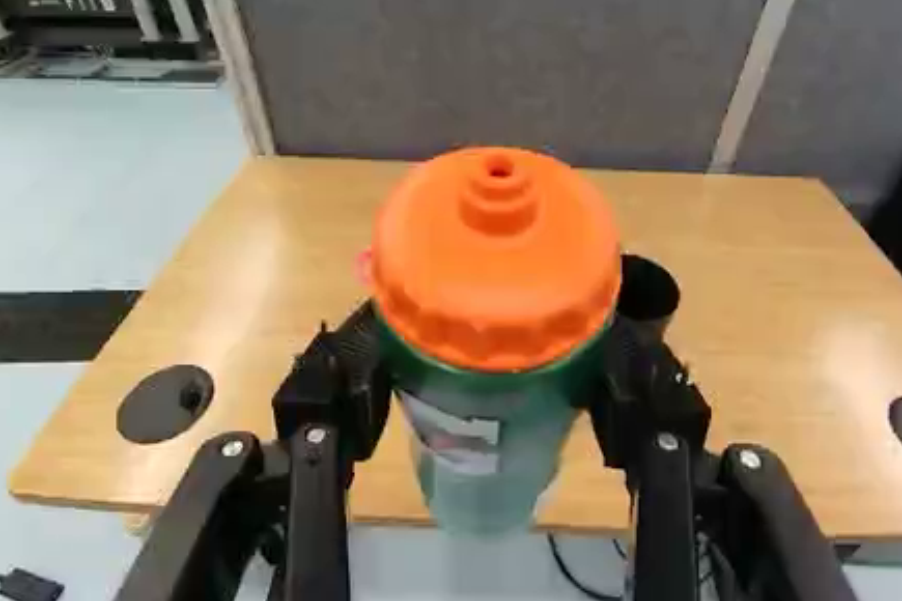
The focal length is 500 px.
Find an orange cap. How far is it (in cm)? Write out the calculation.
Location: (496, 239)
Endpoints: (374, 259), (618, 259)
Size in the image = 618 - 374 = 244 px
Real size: about 6.2 cm
Distance = focal length * real size / size in the image = 500 * 6.2 / 244 = 12.7 cm
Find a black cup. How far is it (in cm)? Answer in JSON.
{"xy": [647, 291], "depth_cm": 49.8}
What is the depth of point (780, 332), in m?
0.635
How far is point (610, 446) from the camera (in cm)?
14.3
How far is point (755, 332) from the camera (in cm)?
63.4
